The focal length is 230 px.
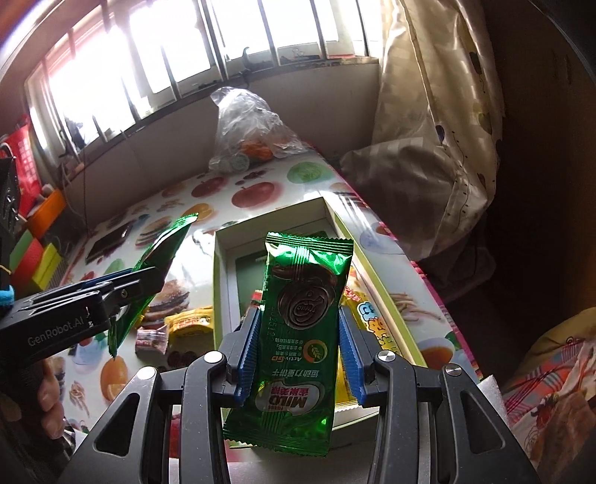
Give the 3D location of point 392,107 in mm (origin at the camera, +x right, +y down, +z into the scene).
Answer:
(266, -406, 504)

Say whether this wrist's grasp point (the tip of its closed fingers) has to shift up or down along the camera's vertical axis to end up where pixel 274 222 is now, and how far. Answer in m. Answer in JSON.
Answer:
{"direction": "up", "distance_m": 0.076}

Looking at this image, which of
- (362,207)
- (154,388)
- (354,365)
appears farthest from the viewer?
(362,207)

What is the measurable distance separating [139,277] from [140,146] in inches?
23.57

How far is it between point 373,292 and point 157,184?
0.661 m

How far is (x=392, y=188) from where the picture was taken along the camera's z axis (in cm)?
52.1

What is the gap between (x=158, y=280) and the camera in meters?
0.139

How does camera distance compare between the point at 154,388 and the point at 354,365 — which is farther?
the point at 354,365

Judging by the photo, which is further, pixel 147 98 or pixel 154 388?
pixel 147 98

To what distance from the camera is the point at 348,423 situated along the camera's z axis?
0.113m

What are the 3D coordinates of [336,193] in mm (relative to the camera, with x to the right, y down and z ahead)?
(61, -95, 347)

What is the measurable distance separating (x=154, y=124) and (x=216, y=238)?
19.33 inches

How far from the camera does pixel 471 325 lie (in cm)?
54.1

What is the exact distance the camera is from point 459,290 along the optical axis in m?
0.537

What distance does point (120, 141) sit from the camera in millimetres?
463

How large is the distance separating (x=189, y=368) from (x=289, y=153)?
44.2 centimetres

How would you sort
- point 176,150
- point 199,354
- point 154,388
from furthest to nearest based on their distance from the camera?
point 176,150 → point 199,354 → point 154,388

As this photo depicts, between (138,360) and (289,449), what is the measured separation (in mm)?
230

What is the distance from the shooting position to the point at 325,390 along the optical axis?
3.65 inches

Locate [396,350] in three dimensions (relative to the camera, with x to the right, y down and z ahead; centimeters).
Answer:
(7.5, 7.4, 15.1)

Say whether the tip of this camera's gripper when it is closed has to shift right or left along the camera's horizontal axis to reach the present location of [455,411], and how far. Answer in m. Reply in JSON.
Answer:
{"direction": "right", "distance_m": 0.047}

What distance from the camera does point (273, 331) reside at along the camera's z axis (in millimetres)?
109

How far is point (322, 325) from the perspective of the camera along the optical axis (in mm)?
110

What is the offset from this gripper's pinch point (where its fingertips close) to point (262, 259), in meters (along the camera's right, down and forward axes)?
(-0.043, -0.029, 0.146)

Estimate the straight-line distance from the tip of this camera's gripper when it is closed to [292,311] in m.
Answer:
0.017

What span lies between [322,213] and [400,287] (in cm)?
14.1
